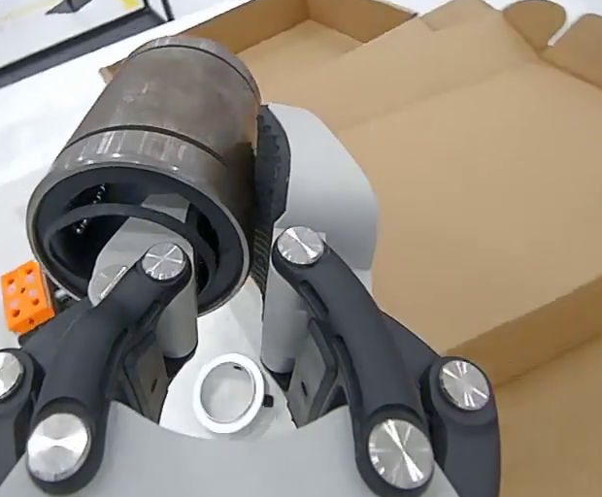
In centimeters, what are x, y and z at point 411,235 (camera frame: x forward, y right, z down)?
(32.1, 6.9, -0.6)

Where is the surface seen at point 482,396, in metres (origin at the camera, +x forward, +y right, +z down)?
(0.079, 0.027, 0.022)

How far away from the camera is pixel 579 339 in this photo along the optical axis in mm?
315

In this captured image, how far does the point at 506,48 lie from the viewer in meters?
0.430

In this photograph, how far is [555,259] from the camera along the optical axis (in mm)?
291

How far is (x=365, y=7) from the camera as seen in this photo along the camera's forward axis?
54.4 centimetres

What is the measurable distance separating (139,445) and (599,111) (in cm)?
41.0

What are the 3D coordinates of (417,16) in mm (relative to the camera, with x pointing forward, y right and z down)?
(474, 123, -239)

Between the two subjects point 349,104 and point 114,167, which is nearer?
point 114,167

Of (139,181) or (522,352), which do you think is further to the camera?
(522,352)

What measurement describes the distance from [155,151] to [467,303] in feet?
0.743

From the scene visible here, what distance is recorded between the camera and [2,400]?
70 millimetres

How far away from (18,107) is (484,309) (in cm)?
66.6

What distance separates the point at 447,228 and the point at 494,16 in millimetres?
266

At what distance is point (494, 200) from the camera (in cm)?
32.8

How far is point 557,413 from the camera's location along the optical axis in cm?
30.4

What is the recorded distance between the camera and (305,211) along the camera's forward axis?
10.2 cm

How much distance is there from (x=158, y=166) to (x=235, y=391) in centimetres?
26.8

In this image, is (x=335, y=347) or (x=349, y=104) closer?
(x=335, y=347)

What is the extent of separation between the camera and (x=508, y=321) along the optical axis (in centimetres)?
27.2

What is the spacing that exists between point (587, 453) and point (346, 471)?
280mm

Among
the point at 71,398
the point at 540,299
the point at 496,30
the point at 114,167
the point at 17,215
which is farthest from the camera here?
the point at 496,30

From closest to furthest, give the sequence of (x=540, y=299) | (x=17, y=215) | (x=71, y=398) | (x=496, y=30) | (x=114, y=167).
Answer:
(x=71, y=398) < (x=114, y=167) < (x=540, y=299) < (x=17, y=215) < (x=496, y=30)
